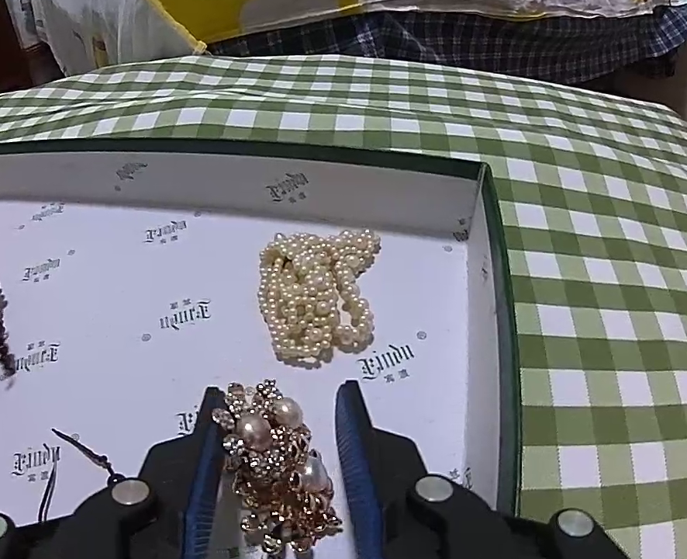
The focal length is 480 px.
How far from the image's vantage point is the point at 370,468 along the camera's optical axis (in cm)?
8.8

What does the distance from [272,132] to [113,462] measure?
0.175m

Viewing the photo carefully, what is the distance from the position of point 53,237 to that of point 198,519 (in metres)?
0.169

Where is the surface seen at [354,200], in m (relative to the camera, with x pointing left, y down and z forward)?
(-0.005, -0.031, 0.186)

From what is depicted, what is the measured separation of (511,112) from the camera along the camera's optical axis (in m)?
0.312

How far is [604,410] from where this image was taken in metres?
0.140

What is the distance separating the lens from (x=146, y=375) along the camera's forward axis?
0.474ft

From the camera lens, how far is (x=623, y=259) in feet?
0.618

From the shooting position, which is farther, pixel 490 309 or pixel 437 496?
pixel 490 309

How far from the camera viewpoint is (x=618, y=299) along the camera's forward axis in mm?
172

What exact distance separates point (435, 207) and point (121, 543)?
15.7 centimetres

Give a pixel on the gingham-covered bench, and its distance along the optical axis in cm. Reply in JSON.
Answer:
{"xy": [682, 294], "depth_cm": 17.5}

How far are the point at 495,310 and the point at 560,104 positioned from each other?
0.277 m

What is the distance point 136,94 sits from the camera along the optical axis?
0.310 meters

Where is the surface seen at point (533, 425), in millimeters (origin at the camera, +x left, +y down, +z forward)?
(-61, 45, 137)

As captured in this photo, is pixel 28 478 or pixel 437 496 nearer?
pixel 437 496

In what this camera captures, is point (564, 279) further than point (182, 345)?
Yes

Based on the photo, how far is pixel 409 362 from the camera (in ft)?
0.494
